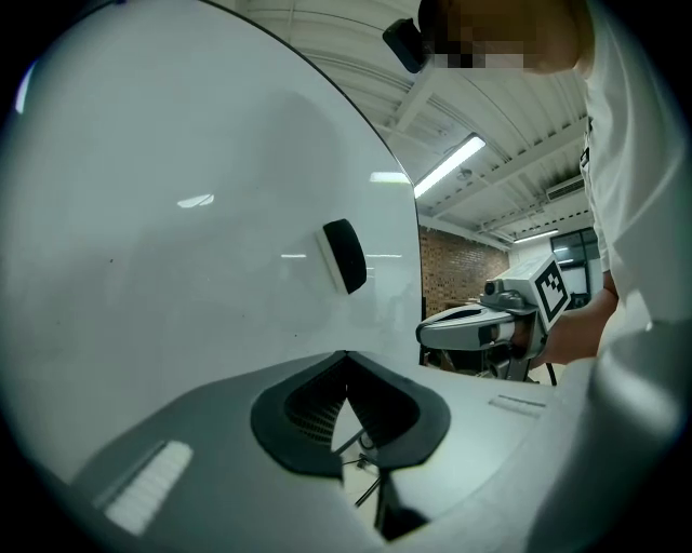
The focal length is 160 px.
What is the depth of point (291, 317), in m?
0.202
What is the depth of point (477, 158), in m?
1.405
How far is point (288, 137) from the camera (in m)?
0.209
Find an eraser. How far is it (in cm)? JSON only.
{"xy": [344, 257], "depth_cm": 24.8}
